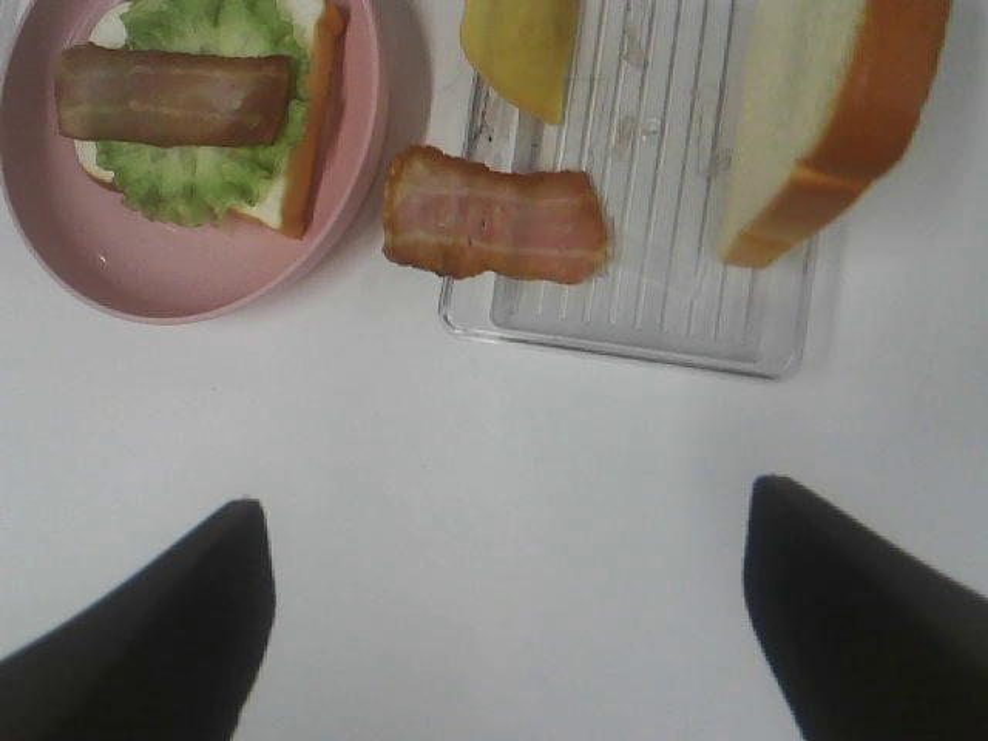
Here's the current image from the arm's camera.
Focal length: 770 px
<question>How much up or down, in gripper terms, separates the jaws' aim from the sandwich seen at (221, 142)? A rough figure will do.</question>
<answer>3 centimetres up.</answer>
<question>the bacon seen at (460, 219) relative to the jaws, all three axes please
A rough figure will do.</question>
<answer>1 centimetre left, 1 centimetre up and 18 centimetres forward.</answer>
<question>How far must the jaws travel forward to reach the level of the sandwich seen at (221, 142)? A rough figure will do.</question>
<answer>26 centimetres.</answer>
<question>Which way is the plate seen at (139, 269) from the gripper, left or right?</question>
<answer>Left.</answer>
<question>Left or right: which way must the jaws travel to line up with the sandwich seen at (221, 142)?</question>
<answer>Left.</answer>
